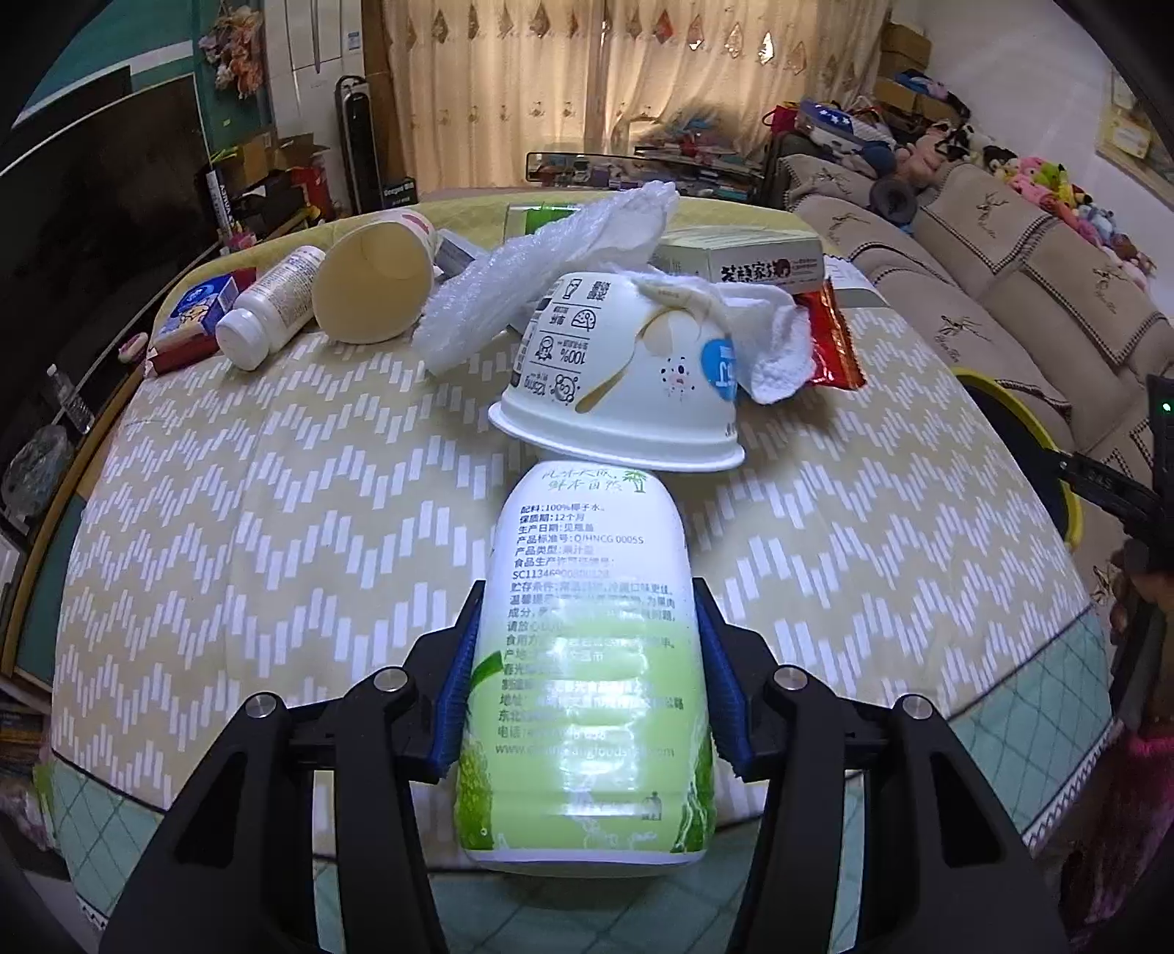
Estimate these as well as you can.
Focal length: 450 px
Query: in camera coordinates (x right, y down, z forward), what is the position of the small white bottle? use centimeters.
Result: (-18.0, -10.1, 19.9)
Query: x, y, z in centimeters of the red wrapper relative to the camera (x right, y down, z forward)?
Result: (12.5, -6.9, 19.2)
Query: How is the crumpled tissue positioned relative to the camera? Give its x, y, z in centimeters, where the axes are x right, y down, z forward.
Result: (7.4, -6.0, 16.0)
